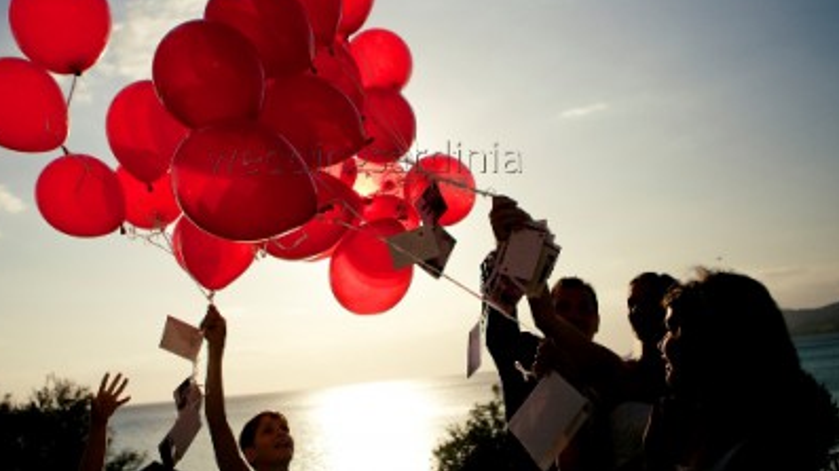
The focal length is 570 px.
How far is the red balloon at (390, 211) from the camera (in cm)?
283.0
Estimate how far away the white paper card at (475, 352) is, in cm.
172.6
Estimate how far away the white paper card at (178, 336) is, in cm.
246.3
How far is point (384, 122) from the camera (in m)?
2.843
